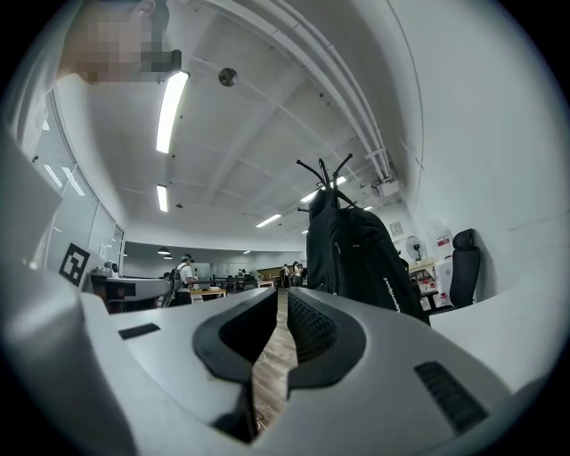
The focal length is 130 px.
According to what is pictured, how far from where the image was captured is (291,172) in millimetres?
3527

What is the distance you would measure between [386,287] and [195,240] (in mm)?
5173

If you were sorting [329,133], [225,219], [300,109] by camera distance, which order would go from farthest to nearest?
[225,219] → [329,133] → [300,109]

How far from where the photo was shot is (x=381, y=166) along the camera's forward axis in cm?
229.5

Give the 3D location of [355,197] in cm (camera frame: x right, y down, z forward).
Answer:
(261.8, -102.4, 462.0)

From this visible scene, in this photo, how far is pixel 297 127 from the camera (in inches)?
92.29

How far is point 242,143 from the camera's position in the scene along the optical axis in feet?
8.381

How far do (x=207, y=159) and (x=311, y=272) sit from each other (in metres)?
3.479

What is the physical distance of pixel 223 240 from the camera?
4704 mm

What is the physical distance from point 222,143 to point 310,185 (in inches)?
107.31

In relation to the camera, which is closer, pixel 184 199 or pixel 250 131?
pixel 250 131

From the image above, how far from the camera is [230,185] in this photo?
147.70 inches

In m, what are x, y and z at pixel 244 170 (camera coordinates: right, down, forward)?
(-1.063, -1.418, 3.300)

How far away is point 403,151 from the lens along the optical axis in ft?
5.818

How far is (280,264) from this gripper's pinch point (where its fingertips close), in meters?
5.598

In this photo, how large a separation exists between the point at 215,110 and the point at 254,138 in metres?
0.924

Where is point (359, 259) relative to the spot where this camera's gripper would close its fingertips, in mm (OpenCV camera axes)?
(225, 49, 254)

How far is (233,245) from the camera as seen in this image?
4849 mm

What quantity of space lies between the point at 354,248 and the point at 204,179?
4.053 meters

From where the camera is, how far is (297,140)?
262.3 cm

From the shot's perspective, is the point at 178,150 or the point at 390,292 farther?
the point at 178,150

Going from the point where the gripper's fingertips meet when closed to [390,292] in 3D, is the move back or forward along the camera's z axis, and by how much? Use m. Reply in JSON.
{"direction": "forward", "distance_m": 0.166}

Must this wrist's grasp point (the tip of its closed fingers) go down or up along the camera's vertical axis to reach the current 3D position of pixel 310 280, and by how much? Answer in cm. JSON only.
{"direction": "down", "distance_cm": 13.0}

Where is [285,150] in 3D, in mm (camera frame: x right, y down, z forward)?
(5, -1696, 2867)

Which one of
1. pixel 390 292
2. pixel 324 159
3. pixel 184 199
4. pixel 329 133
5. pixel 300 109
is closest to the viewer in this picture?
pixel 390 292

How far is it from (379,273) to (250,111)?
2.831 metres

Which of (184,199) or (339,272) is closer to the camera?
(339,272)
